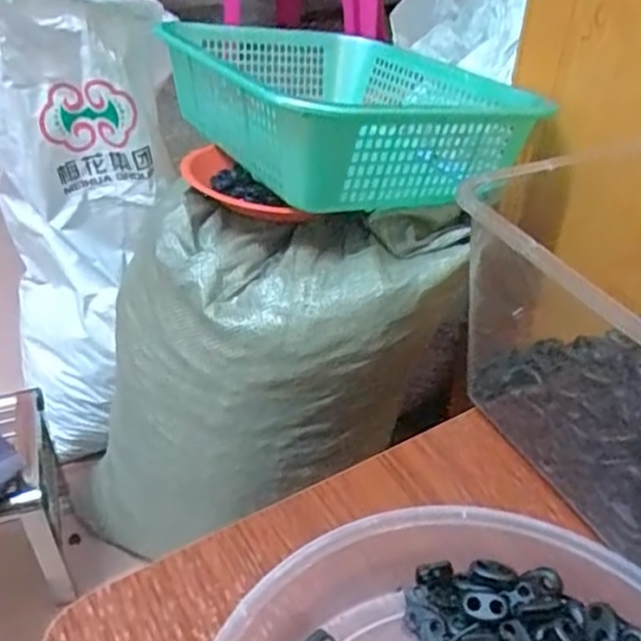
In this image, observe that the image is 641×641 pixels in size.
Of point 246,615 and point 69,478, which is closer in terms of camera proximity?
point 246,615

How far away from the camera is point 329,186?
0.560 metres

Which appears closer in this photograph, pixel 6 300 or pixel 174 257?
pixel 174 257

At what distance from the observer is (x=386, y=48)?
775 mm

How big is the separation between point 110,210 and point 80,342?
19.1cm

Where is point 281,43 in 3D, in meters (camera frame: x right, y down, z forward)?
(-0.043, -0.308, 0.752)

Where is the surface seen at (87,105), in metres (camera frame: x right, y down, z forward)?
(-0.254, -0.234, 0.734)

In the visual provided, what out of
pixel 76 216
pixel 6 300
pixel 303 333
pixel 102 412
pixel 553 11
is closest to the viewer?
pixel 303 333

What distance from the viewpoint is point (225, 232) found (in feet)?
2.080

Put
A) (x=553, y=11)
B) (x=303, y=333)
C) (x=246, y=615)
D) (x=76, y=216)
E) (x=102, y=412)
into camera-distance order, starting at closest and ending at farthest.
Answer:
(x=246, y=615)
(x=303, y=333)
(x=553, y=11)
(x=76, y=216)
(x=102, y=412)

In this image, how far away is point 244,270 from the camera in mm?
602

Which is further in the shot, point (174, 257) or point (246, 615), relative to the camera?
point (174, 257)

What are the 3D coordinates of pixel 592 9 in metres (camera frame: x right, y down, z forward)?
(0.233, -0.265, 0.576)

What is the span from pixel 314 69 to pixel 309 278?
13.30 inches

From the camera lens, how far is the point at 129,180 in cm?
80.9

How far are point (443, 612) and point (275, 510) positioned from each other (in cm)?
10.2

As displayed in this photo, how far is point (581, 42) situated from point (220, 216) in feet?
1.182

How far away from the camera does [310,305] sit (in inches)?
22.70

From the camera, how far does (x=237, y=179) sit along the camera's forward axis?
0.656 meters

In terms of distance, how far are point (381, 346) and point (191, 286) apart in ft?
0.581

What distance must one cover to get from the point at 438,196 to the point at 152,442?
387 millimetres

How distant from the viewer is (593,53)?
0.591 m

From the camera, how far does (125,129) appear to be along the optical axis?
29.98 inches
